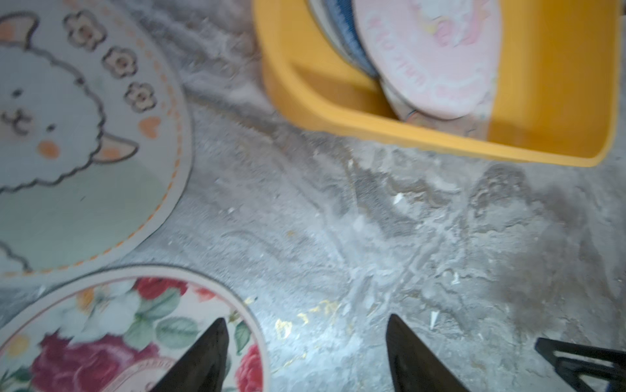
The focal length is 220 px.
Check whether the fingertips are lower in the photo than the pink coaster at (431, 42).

Yes.

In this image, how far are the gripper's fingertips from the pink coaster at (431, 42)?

0.235 m.

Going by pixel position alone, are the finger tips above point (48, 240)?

No.

